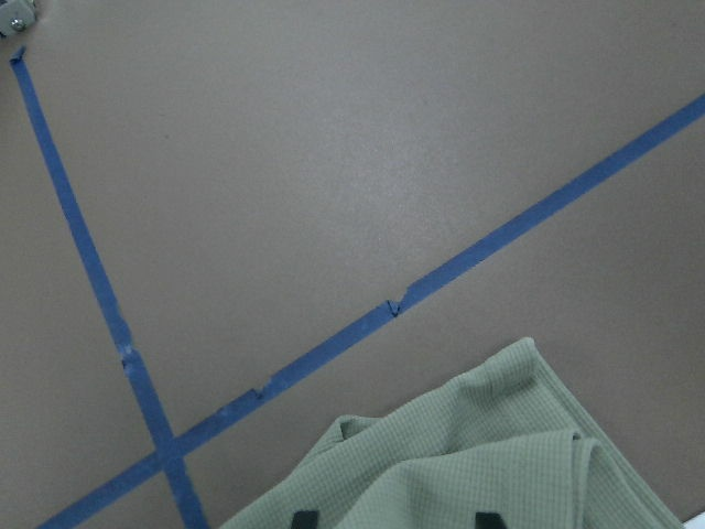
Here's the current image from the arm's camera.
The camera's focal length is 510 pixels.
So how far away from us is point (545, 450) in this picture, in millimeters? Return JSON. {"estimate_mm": 191}
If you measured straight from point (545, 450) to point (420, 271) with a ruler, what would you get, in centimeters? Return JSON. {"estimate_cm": 10.0}
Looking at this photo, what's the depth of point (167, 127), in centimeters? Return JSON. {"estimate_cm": 33.7}
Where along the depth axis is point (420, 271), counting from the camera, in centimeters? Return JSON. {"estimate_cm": 25.6}
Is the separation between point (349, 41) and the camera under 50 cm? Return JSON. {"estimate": true}
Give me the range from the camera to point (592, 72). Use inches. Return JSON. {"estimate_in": 11.6}
